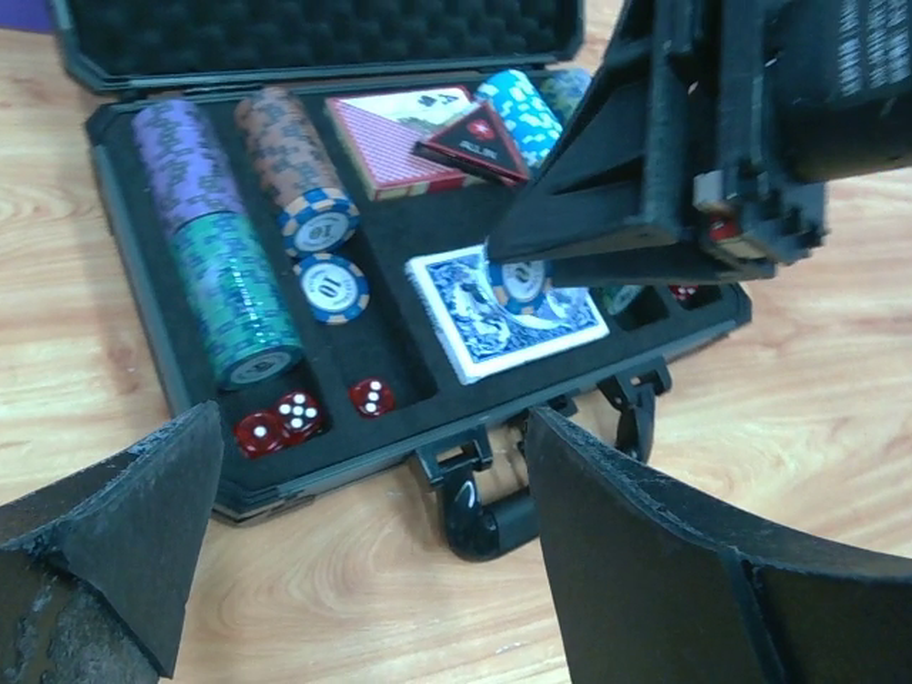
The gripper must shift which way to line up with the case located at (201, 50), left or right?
left

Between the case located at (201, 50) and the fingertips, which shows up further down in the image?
the fingertips

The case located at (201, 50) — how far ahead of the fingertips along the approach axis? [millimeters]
247

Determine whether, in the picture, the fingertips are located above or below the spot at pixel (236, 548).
above

